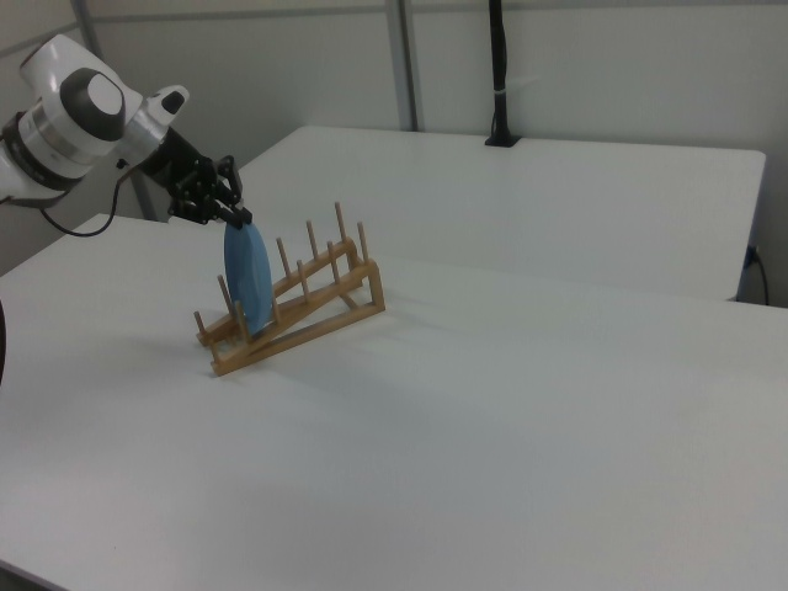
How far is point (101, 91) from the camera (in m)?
0.905
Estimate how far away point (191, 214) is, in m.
1.119
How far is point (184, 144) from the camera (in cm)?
104.6
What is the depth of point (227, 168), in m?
1.065
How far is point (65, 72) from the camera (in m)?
0.906
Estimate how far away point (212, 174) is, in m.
1.074
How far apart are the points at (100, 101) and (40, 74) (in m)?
0.086
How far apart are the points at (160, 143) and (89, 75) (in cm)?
13.9
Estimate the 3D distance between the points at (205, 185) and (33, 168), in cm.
23.9
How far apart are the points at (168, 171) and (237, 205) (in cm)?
11.9
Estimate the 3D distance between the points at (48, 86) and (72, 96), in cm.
4.3
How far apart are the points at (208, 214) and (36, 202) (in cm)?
25.7
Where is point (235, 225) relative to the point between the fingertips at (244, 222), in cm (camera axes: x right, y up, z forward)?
-1.2, -0.6, -0.8
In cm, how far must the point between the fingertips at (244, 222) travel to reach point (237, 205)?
4.0
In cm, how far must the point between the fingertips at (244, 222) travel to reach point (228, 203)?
5.0
